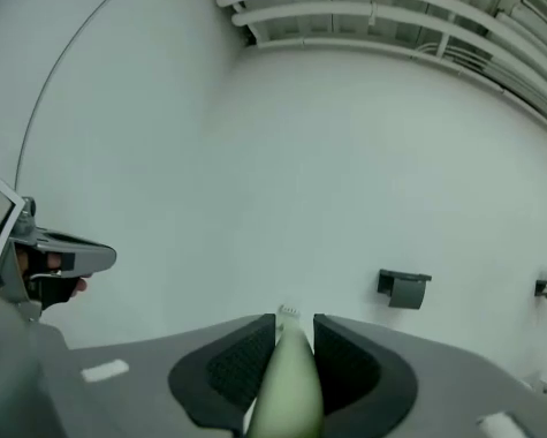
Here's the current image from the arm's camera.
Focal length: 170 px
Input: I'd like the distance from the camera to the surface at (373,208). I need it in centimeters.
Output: ~64.5 centimeters
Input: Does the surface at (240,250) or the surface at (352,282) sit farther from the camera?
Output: The surface at (240,250)
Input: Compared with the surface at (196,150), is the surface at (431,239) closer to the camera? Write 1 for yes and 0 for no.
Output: 1
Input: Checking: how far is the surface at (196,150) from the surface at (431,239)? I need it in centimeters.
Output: ~128.4 centimeters
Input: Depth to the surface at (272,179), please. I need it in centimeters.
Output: ~79.6 centimeters
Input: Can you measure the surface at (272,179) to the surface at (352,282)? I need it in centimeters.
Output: ~56.7 centimeters
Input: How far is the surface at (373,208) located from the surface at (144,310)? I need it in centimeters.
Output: ~117.9 centimeters
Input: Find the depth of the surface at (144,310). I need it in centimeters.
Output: ~71.5 centimeters
